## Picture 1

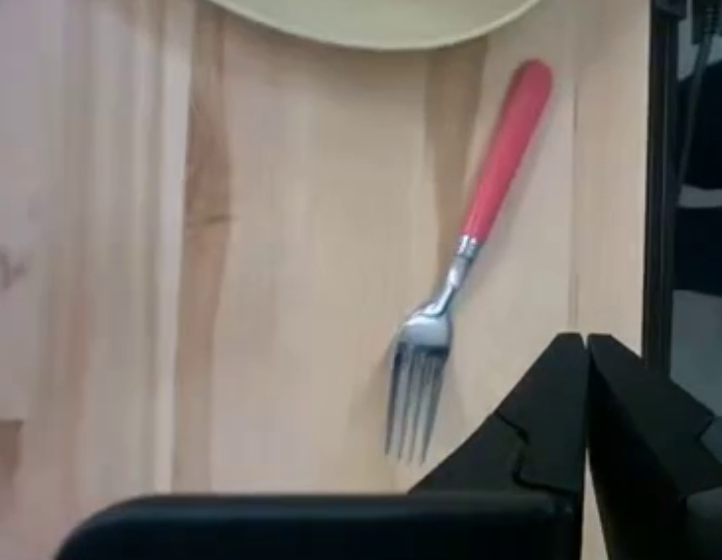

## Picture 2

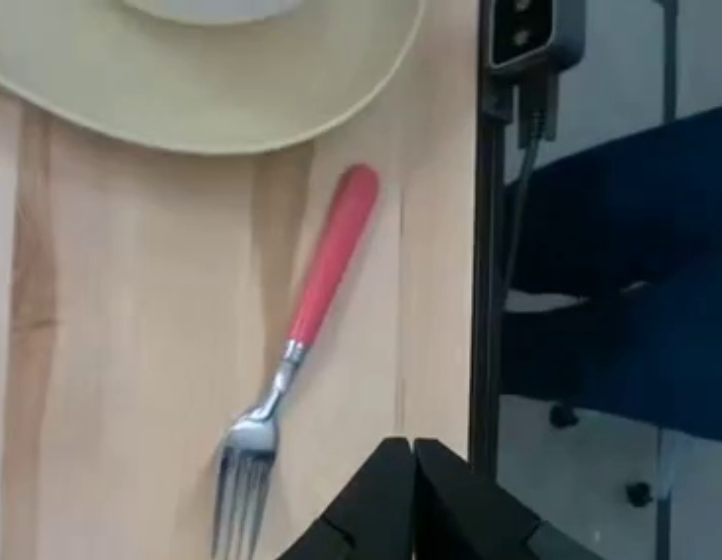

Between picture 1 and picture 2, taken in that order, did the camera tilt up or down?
Up
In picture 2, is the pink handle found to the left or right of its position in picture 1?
Left
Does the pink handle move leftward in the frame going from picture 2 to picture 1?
No
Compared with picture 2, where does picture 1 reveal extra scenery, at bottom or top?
Bottom
